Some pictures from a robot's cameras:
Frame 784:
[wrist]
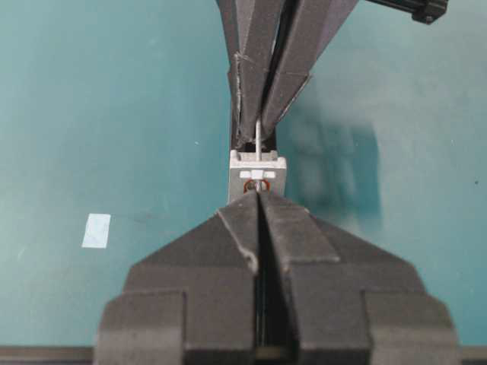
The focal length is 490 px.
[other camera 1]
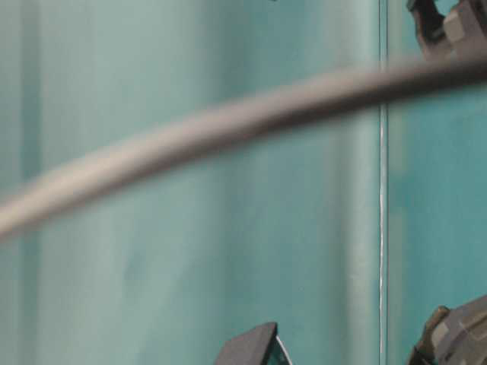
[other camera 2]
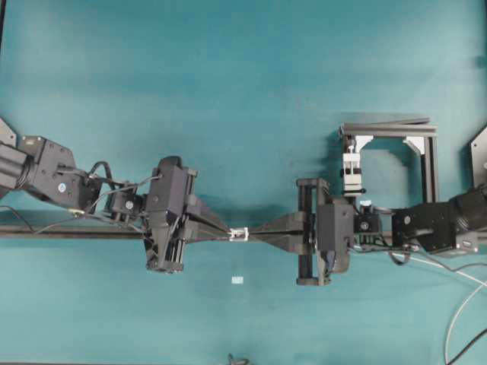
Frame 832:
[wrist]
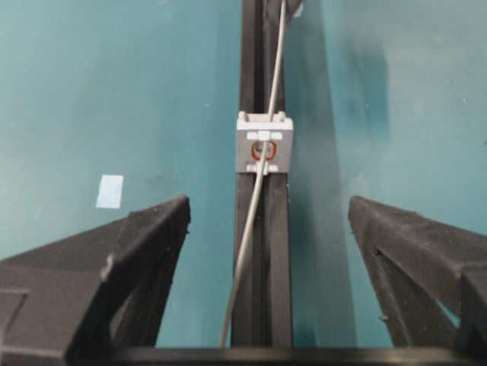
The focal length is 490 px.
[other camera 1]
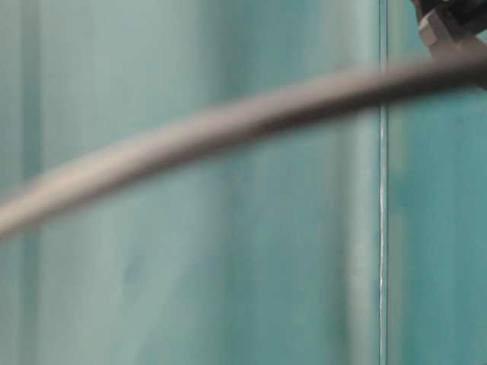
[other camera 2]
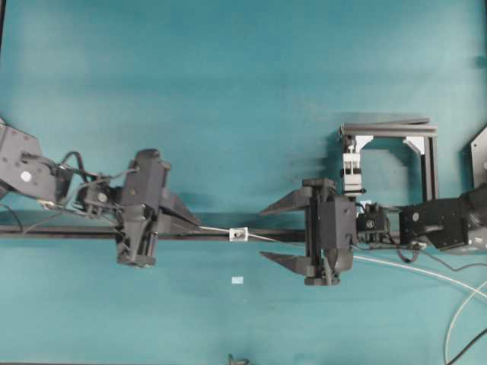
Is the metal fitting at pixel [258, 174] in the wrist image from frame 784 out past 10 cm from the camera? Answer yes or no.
Yes.
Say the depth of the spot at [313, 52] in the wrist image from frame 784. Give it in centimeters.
About 15.2 cm.
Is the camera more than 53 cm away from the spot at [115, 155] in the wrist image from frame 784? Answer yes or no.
No.
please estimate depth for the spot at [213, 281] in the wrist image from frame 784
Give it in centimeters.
7.8 cm or so.
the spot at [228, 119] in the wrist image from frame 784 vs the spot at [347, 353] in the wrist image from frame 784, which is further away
I think the spot at [228, 119] in the wrist image from frame 784.
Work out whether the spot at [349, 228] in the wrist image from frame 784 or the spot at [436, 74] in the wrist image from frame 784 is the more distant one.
I'd go with the spot at [436, 74] in the wrist image from frame 784.
